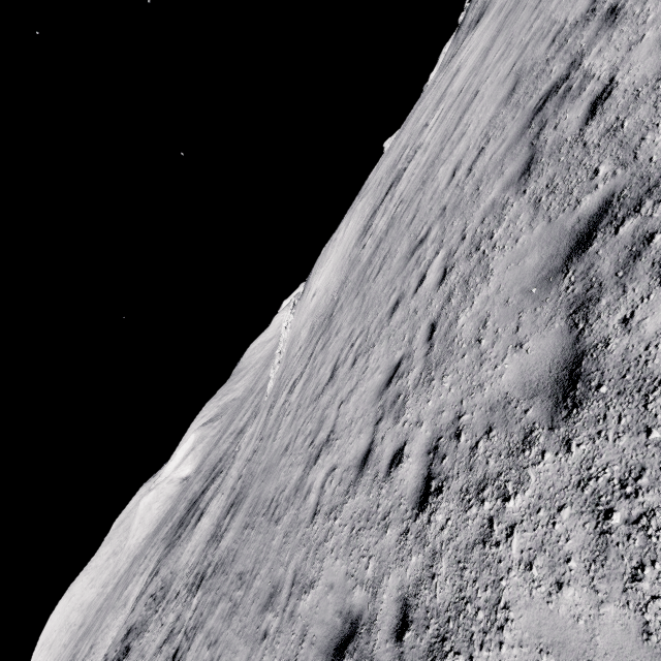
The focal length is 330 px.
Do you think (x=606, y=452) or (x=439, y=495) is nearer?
(x=606, y=452)

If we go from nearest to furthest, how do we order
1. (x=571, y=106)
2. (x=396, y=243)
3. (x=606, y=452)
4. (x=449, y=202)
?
(x=606, y=452) → (x=571, y=106) → (x=449, y=202) → (x=396, y=243)

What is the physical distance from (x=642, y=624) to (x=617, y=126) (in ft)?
16.1

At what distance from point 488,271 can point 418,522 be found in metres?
3.77

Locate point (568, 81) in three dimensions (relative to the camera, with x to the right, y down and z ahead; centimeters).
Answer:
(402, -421, 558)

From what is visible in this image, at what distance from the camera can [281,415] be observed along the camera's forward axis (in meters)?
18.6

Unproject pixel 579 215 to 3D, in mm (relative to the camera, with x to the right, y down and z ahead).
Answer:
(2927, -1352, 3879)

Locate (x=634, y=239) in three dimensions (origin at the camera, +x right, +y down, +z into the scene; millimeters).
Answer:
(2822, -848, 3066)

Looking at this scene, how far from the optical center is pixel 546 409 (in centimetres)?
313

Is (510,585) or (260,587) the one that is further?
(260,587)

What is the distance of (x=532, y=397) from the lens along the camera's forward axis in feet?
11.0

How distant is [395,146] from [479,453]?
27768 mm

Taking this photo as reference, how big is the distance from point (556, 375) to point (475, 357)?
134 cm

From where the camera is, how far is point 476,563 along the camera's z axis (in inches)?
122

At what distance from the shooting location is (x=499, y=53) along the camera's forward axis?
11039 millimetres

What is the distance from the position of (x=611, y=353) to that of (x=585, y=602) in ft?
6.07

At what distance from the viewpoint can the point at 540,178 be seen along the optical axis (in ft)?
16.5

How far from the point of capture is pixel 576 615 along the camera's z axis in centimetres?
222

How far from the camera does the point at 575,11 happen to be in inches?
262

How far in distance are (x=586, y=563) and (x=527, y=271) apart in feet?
10.6

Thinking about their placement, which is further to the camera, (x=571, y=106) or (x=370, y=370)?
(x=370, y=370)

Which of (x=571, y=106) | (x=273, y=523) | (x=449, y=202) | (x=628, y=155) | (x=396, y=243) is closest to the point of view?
(x=628, y=155)

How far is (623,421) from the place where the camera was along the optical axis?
248 cm
